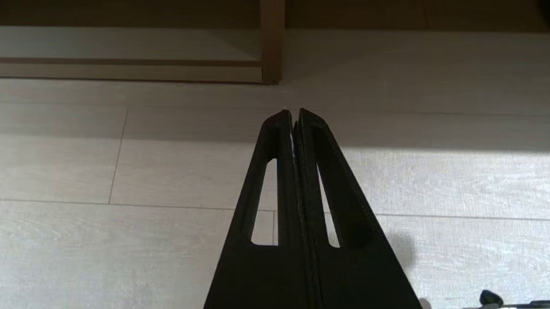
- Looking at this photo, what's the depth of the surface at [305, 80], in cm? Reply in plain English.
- The range from the camera to the surface at [305, 80] is 80.0 cm.
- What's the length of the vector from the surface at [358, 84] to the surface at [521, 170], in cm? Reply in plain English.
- From the surface at [358, 84] to the surface at [521, 170] it is 31.8 cm.
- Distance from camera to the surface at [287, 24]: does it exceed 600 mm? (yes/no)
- yes
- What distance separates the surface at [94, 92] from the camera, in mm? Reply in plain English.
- The z-distance from the camera to the surface at [94, 92] is 790 mm.
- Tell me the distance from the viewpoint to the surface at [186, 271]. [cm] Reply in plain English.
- The z-distance from the camera to the surface at [186, 271] is 67.0 cm.
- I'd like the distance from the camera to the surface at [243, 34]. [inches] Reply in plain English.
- In camera coordinates, the surface at [243, 34] has a depth of 29.2 in.
